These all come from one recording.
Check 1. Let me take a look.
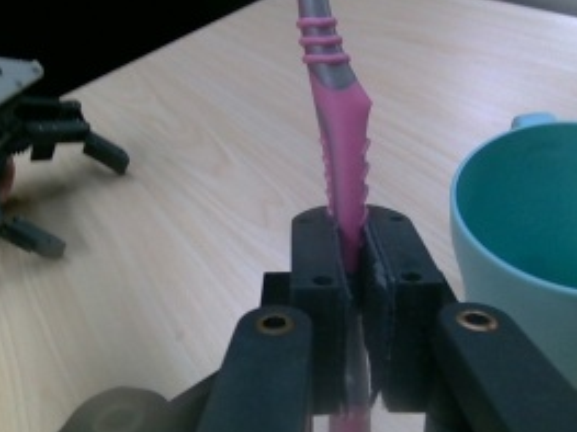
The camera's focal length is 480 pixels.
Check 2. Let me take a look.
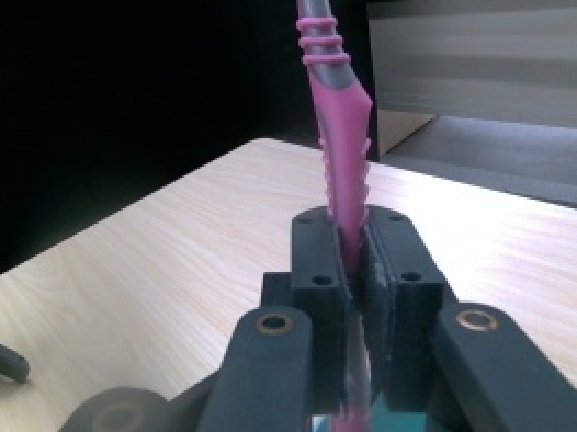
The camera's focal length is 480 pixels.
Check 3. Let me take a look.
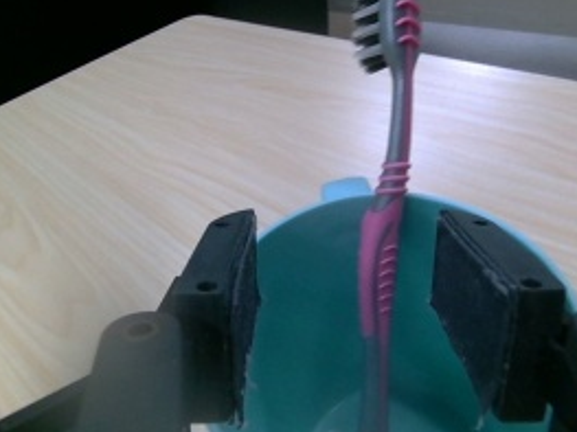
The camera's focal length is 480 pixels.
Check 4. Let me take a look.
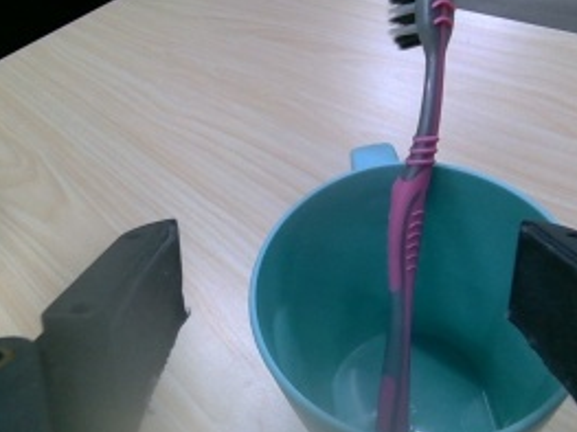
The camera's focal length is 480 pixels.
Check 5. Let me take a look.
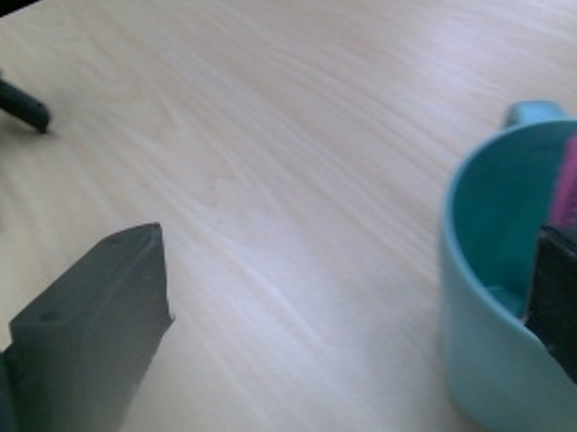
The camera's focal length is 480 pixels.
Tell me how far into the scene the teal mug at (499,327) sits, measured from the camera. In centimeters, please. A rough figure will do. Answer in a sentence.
The depth of the teal mug at (499,327) is 12 cm.

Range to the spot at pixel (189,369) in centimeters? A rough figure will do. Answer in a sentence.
From the lens, the spot at pixel (189,369) is about 23 cm away.

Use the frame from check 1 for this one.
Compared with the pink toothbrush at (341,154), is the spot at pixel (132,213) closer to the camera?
nope

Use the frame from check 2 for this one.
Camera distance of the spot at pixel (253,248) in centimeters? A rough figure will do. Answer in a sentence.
The distance from the camera to the spot at pixel (253,248) is 48 cm.

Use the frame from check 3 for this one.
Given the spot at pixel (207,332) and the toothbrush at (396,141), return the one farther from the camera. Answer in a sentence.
Between the spot at pixel (207,332) and the toothbrush at (396,141), the more distant from the lens is the toothbrush at (396,141).

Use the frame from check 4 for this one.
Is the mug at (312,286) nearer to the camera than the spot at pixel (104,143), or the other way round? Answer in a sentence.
Measured from the camera, the closer of the spot at pixel (104,143) and the mug at (312,286) is the mug at (312,286).

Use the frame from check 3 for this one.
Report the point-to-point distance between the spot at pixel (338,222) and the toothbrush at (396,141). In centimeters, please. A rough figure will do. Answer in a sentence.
The 3D distance between the spot at pixel (338,222) and the toothbrush at (396,141) comes to 3 cm.

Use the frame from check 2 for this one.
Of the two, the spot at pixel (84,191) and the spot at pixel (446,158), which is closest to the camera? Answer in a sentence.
For the spot at pixel (84,191) versus the spot at pixel (446,158), closer to the camera is the spot at pixel (84,191).

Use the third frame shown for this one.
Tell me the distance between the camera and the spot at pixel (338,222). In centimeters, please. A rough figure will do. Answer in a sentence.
By my estimate, the spot at pixel (338,222) is 15 cm from the camera.

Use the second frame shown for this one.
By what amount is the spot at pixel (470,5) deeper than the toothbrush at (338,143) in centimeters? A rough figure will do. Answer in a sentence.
The spot at pixel (470,5) is more remote from the camera than the toothbrush at (338,143) by 127 cm.

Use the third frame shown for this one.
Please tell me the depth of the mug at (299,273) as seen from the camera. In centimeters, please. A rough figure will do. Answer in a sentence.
Relative to the camera, the mug at (299,273) sits at a depth of 15 cm.

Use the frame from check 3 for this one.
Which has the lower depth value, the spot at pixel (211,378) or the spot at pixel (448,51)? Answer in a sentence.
Of the spot at pixel (448,51) and the spot at pixel (211,378), the one nearer the lens is the spot at pixel (211,378).

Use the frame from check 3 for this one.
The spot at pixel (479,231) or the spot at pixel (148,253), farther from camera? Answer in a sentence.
Of the spot at pixel (479,231) and the spot at pixel (148,253), the one farther from the camera is the spot at pixel (148,253).

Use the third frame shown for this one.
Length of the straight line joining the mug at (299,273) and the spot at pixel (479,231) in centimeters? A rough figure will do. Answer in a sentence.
The mug at (299,273) and the spot at pixel (479,231) are 7 cm apart.

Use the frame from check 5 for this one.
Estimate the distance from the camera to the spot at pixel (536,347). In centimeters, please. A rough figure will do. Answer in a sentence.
The spot at pixel (536,347) sits 10 cm from the camera.

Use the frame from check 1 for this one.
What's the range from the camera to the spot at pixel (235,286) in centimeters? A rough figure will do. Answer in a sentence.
The distance from the camera to the spot at pixel (235,286) is 30 cm.

